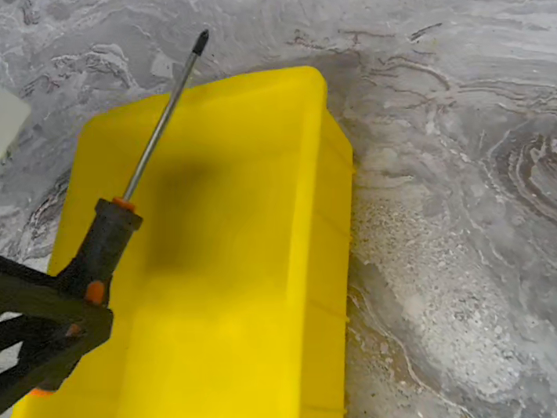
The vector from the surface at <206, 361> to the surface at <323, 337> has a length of 4 inches.
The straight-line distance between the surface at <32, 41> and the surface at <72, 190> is 12 inches.
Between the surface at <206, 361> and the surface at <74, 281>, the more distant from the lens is the surface at <206, 361>.
